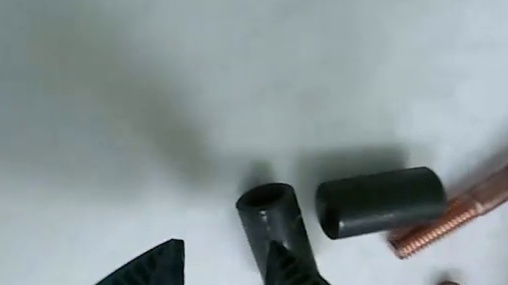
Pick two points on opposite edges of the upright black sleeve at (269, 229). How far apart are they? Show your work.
Actual size: about 1.7 cm
Edges: (248, 237), (301, 219)
Size in the image = sqrt((301 - 248)^2 + (237 - 219)^2) = 56 px
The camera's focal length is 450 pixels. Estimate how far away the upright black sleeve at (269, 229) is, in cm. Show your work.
Distance from the camera = focal length * actual size / size in the image = 450 * 1.7 / 56 = 13.7 cm
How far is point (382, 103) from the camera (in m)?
0.142
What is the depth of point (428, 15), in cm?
13.6
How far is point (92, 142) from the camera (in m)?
0.128
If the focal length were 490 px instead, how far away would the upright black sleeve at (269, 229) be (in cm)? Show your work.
Distance from the camera = focal length * actual size / size in the image = 490 * 1.7 / 56 = 14.9 cm
